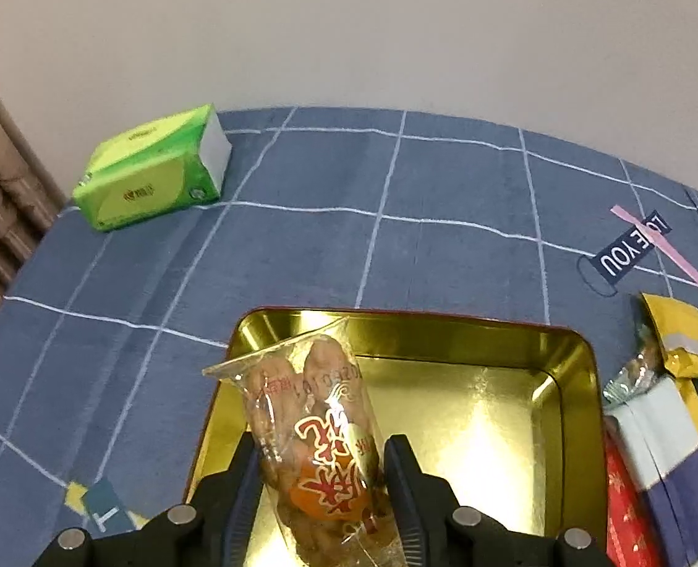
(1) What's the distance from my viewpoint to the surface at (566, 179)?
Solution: about 31.1cm
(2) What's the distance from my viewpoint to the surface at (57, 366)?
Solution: about 23.0cm
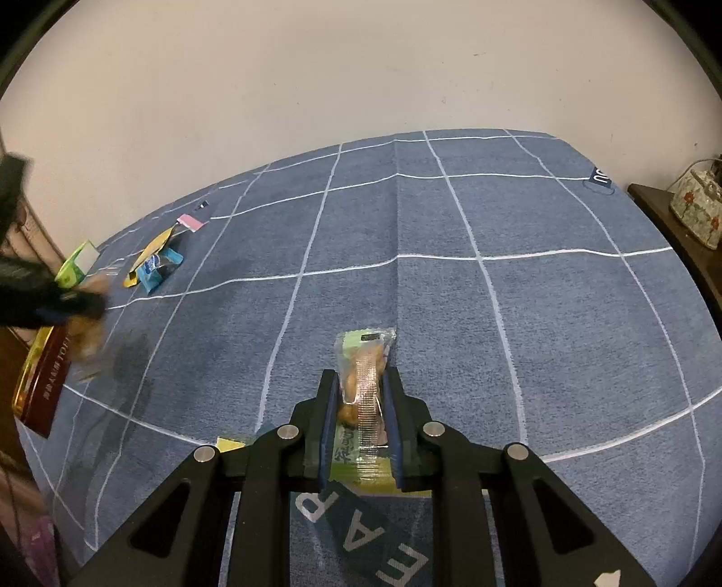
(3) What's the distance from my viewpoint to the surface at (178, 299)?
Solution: about 22.2cm
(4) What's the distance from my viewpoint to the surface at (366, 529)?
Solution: about 8.6cm
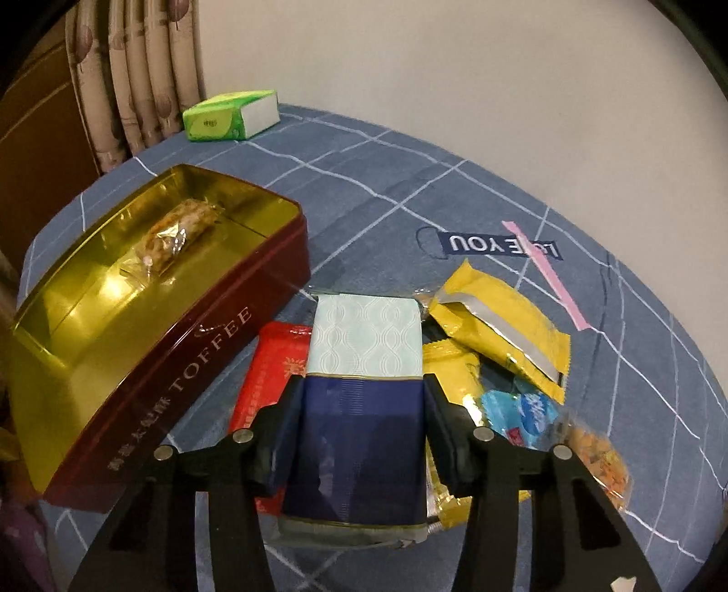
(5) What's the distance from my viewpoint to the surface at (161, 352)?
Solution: about 9.9cm
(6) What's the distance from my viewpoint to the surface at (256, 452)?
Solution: about 6.9cm
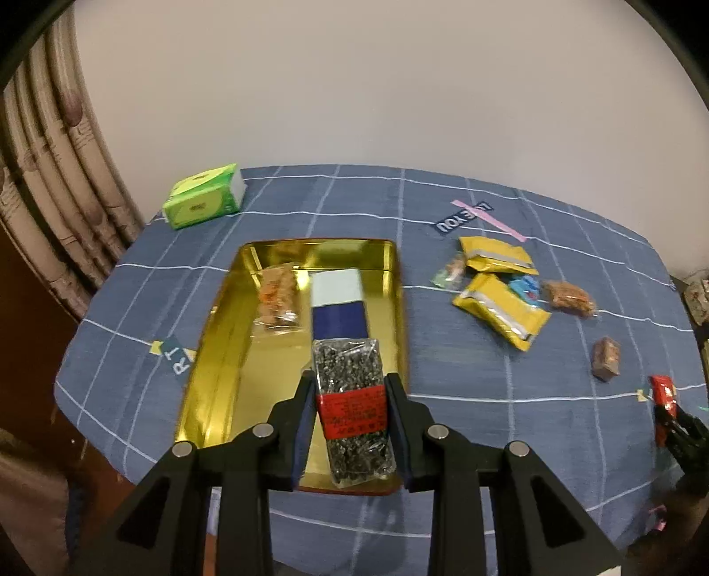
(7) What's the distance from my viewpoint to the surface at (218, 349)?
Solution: about 24.1cm
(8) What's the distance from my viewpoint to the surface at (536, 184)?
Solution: about 42.0cm
